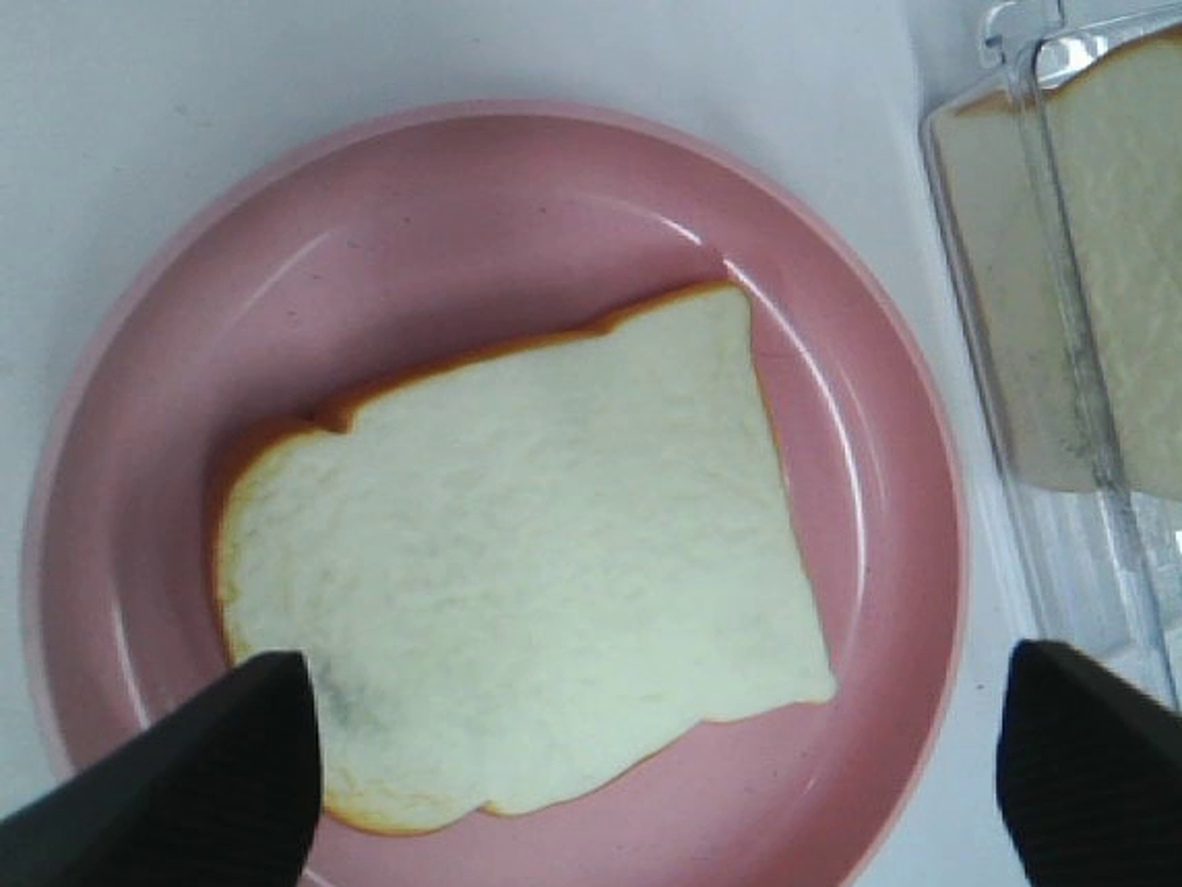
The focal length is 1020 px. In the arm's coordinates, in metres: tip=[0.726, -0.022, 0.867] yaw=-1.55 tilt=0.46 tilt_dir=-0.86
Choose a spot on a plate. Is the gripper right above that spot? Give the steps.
Plate: pixel (434, 232)
Where the gripper would land: (477, 563)
Gap right in the image ≈ -0.007 m
Gap up in the image ≈ 0.070 m
Image right, in the arm's axes = (cos(yaw), sin(yaw)) = (cos(-1.55), sin(-1.55)) = (0.021, -1.000)
Image up, in the arm's axes = (-sin(yaw), cos(yaw)) = (1.000, 0.021)
Move = gap right × image right + gap up × image up = -0.007 × (0.021, -1.000) + 0.070 × (1.000, 0.021) = (0.070, 0.008) m
New position = tip + move = (0.726, -0.022) + (0.070, 0.008) = (0.796, -0.014) m
Length of the move = √(0.070² + 0.008²) = 0.070 m
Lined up (within 0.02 m)? 0.070 ≥ 0.02, so no
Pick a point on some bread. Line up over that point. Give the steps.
Bread: pixel (530, 569)
Where the gripper would land: (477, 563)
Gap right in the image ≈ 0.011 m
Gap up in the image ≈ -0.002 m
Image right, in the arm's axes = (cos(yaw), sin(yaw)) = (cos(-1.55), sin(-1.55)) = (0.021, -1.000)
Image up, in the arm's axes = (-sin(yaw), cos(yaw)) = (1.000, 0.021)
Move = gap right × image right + gap up × image up = 0.011 × (0.021, -1.000) + (-0.002) × (1.000, 0.021) = (-0.002, -0.011) m
New position = tip + move = (0.726, -0.022) + (-0.002, -0.011) = (0.724, -0.033) m
Length of the move = √((-0.002)² + (-0.011)²) = 0.011 m
Lined up before moving (within 0.02 m)? 0.011 < 0.02, so yes
